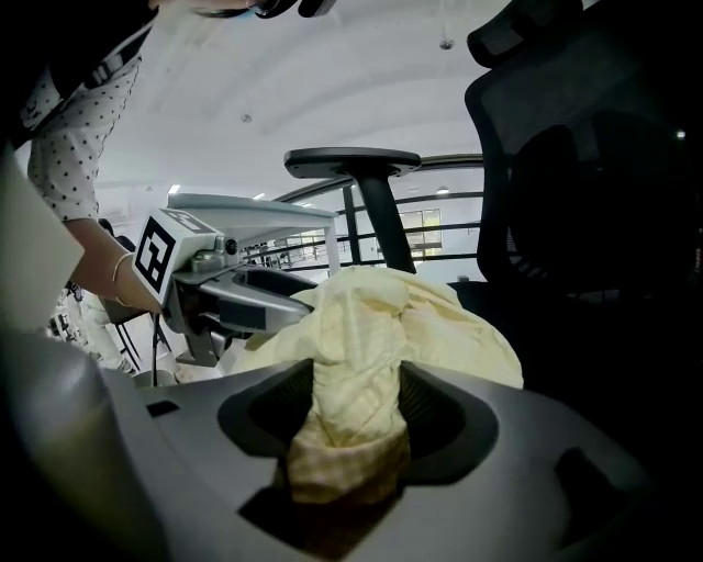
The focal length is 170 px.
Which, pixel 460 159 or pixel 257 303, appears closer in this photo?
pixel 257 303

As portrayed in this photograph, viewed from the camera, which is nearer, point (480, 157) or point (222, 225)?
point (222, 225)

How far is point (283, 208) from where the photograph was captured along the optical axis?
0.542 metres

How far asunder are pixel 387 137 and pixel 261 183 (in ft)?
12.009

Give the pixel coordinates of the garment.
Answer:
(363,363)

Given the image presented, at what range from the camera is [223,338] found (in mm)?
140

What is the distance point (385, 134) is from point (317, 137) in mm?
1843

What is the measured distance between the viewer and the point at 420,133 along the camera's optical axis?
3.547 m

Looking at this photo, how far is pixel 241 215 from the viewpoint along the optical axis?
0.411 metres

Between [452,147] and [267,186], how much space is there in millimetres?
5645

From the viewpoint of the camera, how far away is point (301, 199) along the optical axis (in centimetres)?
112.8

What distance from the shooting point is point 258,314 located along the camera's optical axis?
0.127 meters

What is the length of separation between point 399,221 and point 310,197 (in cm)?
102.8

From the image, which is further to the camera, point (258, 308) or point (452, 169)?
point (452, 169)

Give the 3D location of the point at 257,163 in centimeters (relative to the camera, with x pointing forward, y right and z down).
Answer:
(325.0, -241.7, -290.0)

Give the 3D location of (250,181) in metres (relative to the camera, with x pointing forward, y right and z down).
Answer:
(3.258, -2.506, -2.367)

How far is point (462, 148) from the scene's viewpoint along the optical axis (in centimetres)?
391.2

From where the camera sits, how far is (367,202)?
28.5cm
